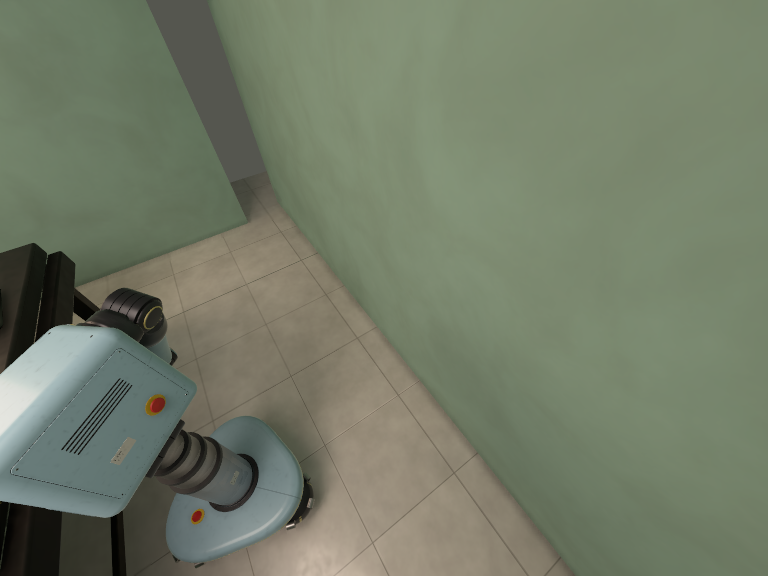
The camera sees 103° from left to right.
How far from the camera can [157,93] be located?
1951 millimetres

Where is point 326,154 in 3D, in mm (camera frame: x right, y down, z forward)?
(-265, -615, 1400)

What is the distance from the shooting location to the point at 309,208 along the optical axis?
82.53 inches

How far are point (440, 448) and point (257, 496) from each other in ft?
2.713

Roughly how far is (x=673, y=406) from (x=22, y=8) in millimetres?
2958

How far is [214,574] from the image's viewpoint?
4.002 feet

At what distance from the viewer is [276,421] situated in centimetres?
160.9

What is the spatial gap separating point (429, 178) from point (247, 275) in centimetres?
193.4

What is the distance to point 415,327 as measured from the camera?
142.3 centimetres

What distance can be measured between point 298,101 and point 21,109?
1.648 meters

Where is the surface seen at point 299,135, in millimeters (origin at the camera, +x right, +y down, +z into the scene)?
(-445, -803, 1598)

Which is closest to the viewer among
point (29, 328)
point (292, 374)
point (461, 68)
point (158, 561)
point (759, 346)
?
point (759, 346)

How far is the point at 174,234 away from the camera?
2523 millimetres

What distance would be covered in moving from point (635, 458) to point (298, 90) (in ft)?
5.576

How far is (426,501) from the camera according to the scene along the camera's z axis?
1.347 meters

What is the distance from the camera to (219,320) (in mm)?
2076

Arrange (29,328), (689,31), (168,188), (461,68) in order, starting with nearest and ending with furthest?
(689,31)
(461,68)
(29,328)
(168,188)

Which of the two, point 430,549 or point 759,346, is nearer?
point 759,346

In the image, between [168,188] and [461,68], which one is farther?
[168,188]

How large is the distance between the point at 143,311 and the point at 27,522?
0.635 metres

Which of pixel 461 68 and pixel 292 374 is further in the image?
pixel 292 374

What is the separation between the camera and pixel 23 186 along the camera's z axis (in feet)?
6.137

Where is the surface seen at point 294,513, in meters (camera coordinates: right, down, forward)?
(-0.348, 0.877, 1.181)
